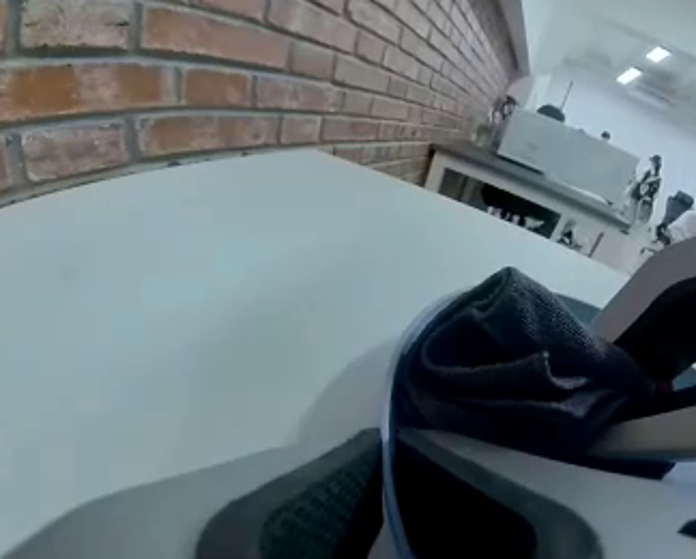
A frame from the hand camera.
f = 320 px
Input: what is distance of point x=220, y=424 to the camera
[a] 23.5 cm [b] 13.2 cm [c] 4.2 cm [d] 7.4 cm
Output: [b] 13.2 cm
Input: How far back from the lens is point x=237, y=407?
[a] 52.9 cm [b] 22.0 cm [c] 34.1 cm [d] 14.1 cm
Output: [d] 14.1 cm
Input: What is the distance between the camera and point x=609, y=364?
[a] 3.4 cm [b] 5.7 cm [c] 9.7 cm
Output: [c] 9.7 cm
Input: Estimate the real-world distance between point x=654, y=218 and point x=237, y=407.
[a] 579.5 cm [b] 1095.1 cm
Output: [a] 579.5 cm
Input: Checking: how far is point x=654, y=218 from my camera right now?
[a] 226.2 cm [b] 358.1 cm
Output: [b] 358.1 cm
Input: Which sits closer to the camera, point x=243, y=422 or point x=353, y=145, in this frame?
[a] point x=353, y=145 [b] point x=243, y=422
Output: [b] point x=243, y=422
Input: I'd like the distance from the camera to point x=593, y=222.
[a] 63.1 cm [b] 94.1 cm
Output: [b] 94.1 cm
